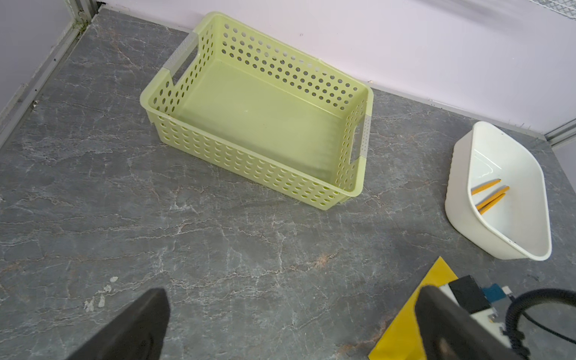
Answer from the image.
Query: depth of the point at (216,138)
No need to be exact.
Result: 30 cm
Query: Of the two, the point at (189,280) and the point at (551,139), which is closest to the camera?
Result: The point at (189,280)
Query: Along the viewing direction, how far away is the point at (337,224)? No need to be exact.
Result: 40 cm
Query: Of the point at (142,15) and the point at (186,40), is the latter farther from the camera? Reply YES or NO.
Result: NO
